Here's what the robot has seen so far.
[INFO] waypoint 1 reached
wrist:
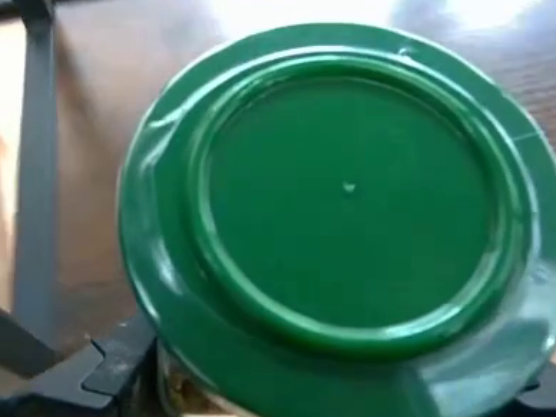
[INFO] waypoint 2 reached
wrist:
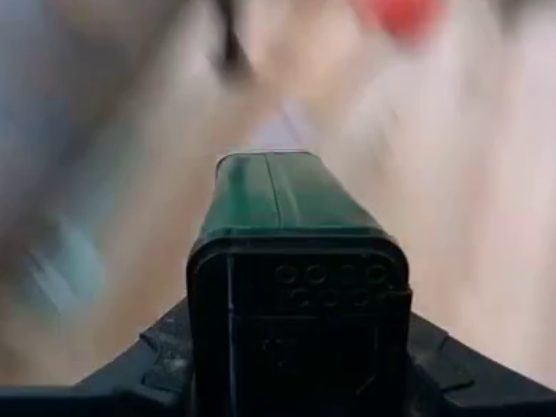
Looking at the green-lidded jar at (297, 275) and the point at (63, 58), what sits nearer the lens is the green-lidded jar at (297, 275).
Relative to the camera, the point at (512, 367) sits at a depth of 30.4 cm.
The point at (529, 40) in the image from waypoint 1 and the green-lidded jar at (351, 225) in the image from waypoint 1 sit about 41.3 cm from each other.
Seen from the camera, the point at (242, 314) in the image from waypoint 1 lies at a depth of 5.7 cm.
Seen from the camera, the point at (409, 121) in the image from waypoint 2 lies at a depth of 37.2 cm.
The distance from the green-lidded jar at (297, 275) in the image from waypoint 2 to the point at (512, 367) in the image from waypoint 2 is 29.1 cm.
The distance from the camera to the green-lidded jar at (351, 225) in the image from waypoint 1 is 6.4 cm.
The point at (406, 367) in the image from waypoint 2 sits 7.0 cm from the camera.
